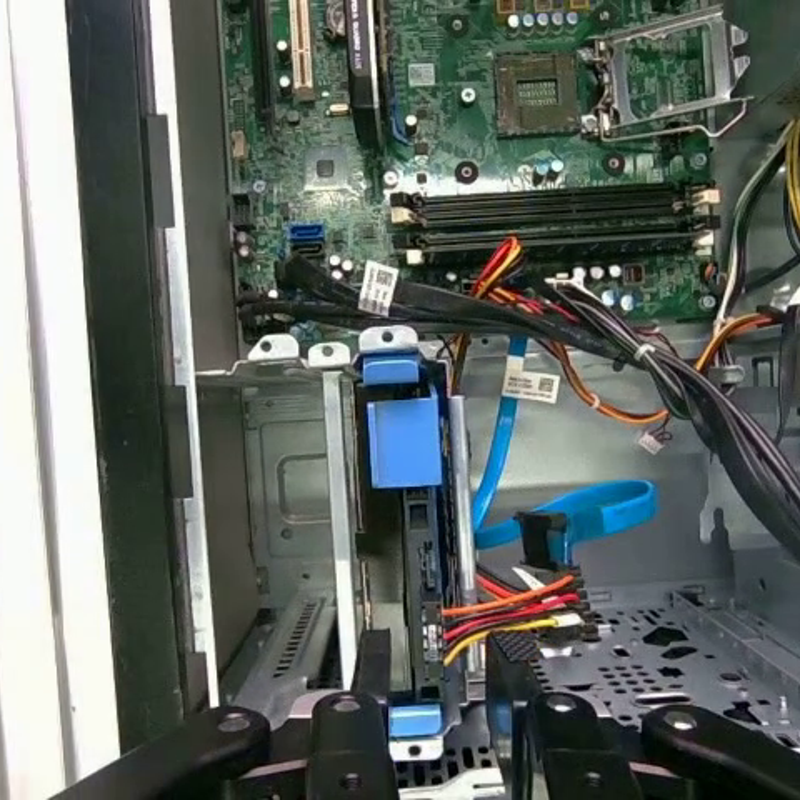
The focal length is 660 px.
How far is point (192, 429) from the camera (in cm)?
18.6
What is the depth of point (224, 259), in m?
0.314
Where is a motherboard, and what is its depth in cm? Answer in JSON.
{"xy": [409, 134], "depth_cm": 33.2}
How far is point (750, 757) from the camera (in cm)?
9.7
